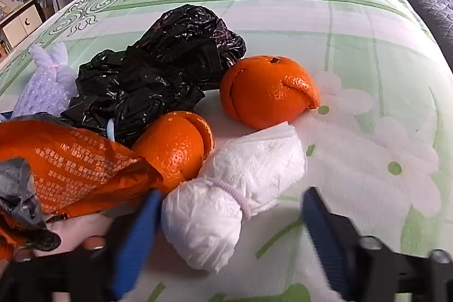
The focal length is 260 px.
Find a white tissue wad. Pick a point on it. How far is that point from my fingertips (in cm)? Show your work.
Where the fingertips would meet: at (235, 195), depth ≈ 12.9 cm
White tissue wad: at (201, 220), depth ≈ 9.7 cm
Ahead = object depth - fingertip depth = 9.7 - 12.9 = -3.2 cm
Right of the fingertips ≈ -1.4 cm
Down from the fingertips ≈ 0.2 cm
Distance = √(ahead² + right² + down²) = √((-3.2)² + (-1.4)² + 0.2²) = 3.5 cm
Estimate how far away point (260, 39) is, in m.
0.24
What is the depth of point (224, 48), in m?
0.20
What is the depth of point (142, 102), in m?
0.17
